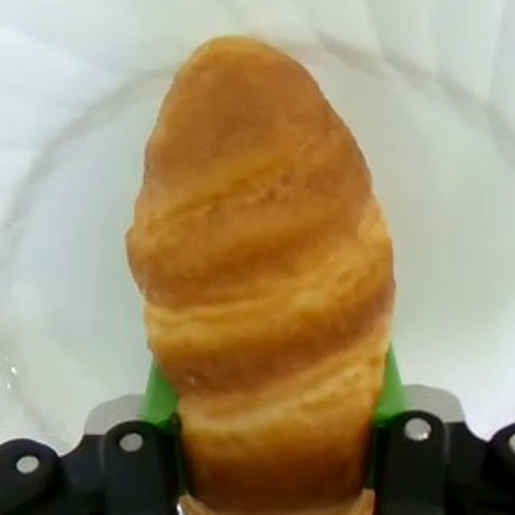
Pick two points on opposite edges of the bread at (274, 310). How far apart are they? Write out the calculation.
Actual span: about 4.4 cm
Edges: (144, 319), (393, 302)
Apparent span = sqrt((393 - 144)^2 + (319 - 302)^2) = 250 px
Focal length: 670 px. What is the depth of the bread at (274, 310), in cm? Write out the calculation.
Distance from the camera = focal length * actual span / apparent span = 670 * 4.4 / 250 = 11.8 cm
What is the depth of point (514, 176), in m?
0.142
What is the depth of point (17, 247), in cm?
15.0
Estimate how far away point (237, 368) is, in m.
0.107
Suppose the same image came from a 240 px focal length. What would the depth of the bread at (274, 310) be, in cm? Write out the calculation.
Distance from the camera = focal length * actual span / apparent span = 240 * 4.4 / 250 = 4.2 cm
